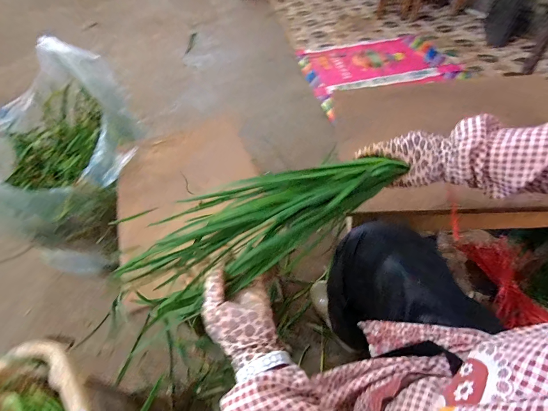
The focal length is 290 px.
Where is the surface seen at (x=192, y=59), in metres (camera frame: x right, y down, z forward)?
(-0.584, -1.047, 2.149)

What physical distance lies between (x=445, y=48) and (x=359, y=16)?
70.7 cm

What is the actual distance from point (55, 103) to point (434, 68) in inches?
71.13

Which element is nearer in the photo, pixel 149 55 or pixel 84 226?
pixel 84 226

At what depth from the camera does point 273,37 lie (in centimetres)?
198.9

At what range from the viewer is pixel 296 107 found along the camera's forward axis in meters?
1.542

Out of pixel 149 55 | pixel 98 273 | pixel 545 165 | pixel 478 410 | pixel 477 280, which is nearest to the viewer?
pixel 478 410

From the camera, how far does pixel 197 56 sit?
2.152 metres

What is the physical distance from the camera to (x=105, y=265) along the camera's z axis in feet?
3.154

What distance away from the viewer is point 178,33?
2.253m

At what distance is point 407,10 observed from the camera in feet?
7.009

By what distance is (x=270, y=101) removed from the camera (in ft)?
5.085

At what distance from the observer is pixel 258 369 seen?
299 mm

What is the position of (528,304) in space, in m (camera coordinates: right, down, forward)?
(0.700, 0.273, 0.747)

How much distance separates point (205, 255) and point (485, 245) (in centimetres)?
88.5

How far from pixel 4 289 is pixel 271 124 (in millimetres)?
1268

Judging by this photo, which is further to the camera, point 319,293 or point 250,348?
point 319,293

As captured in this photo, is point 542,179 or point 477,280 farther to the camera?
point 477,280

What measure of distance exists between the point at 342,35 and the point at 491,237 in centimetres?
170.8

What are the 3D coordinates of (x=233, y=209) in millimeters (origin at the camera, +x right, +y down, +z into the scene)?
(-57, 7, 420)

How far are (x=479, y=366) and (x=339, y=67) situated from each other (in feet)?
5.835

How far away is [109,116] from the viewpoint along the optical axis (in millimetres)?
884

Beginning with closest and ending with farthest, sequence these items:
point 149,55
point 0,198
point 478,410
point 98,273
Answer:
point 478,410
point 0,198
point 98,273
point 149,55
